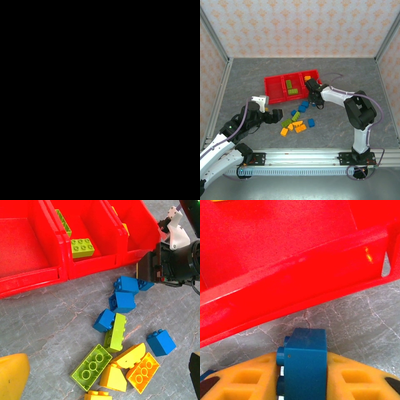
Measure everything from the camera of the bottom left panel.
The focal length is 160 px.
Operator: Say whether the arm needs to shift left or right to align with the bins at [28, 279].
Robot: Left, no doubt.
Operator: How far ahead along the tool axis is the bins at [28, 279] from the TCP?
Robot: Around 0.159 m forward.
